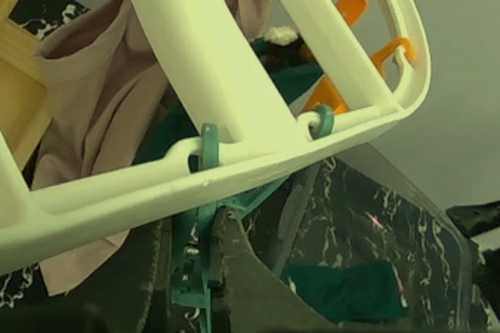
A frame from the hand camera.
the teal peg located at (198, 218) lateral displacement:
Right by 1 millimeter.
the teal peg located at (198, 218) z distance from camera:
133 millimeters.
